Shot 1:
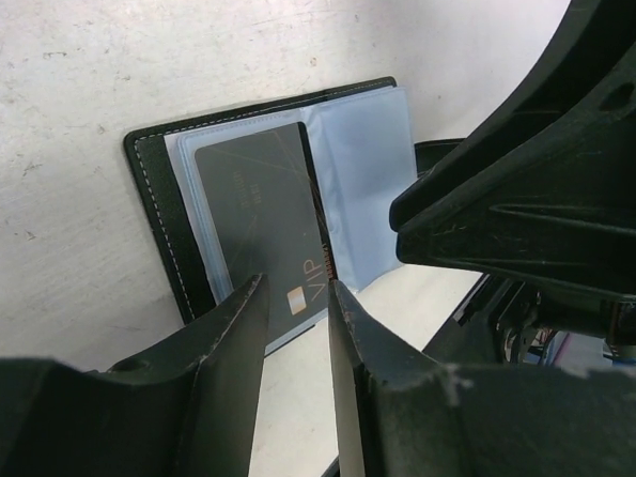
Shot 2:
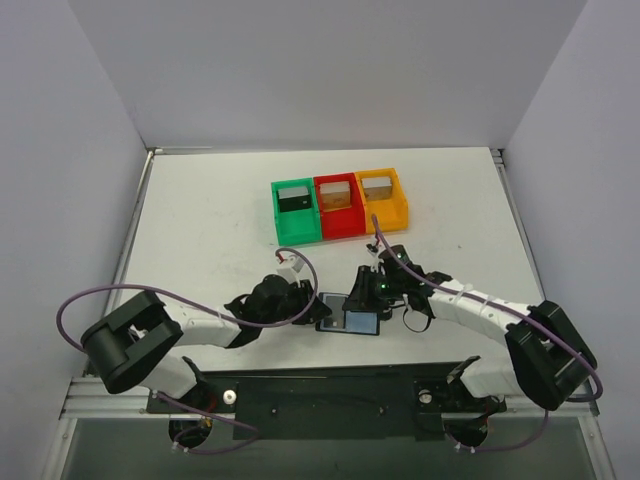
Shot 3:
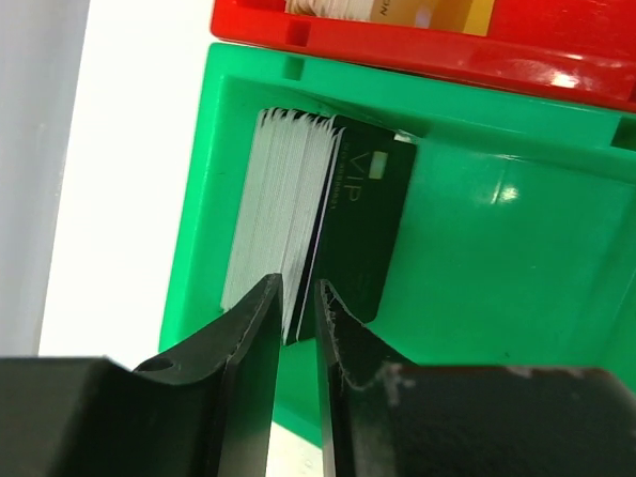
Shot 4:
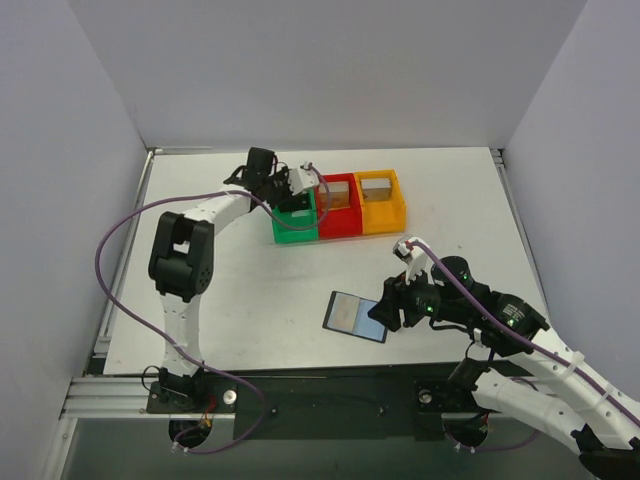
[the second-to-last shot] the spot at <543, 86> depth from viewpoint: 9.8 cm
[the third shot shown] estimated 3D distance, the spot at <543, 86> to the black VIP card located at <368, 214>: 8.6 cm
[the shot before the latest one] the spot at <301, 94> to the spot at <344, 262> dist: 6.7 cm
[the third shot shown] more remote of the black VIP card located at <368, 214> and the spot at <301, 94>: The black VIP card located at <368, 214>
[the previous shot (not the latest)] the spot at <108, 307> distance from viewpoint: 28.7 cm
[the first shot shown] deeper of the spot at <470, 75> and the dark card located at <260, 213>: The spot at <470, 75>
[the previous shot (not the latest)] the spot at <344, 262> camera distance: 17.1 cm
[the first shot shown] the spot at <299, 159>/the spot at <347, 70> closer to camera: The spot at <299, 159>
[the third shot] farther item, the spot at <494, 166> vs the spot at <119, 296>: The spot at <119, 296>
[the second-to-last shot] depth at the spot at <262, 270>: 16.4 cm
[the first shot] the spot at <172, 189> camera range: 14.6 cm
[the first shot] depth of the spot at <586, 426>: 3.1 cm
